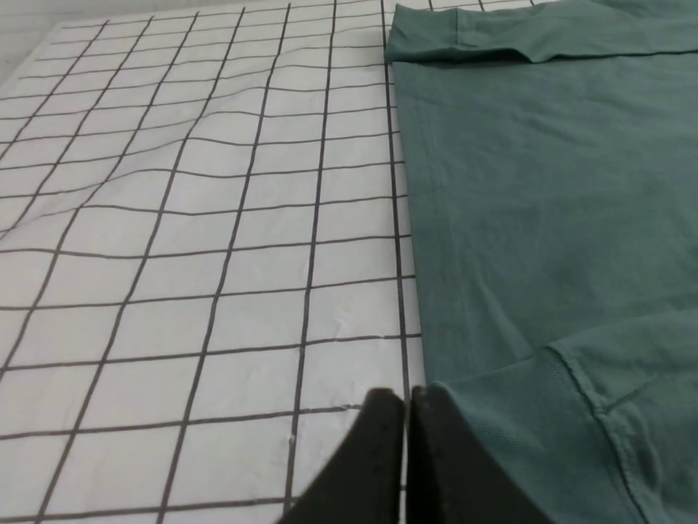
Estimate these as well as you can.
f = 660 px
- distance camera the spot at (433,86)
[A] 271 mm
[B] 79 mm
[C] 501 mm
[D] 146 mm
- [C] 501 mm
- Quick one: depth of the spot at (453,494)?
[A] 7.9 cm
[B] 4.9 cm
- [A] 7.9 cm
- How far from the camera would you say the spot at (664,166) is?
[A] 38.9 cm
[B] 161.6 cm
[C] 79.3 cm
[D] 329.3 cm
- [A] 38.9 cm
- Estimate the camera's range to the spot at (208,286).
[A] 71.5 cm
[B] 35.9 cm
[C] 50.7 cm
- [B] 35.9 cm
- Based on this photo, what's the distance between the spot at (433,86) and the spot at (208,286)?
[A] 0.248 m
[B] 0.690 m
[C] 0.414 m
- [A] 0.248 m
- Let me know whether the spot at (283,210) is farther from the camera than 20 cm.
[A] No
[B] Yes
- [B] Yes
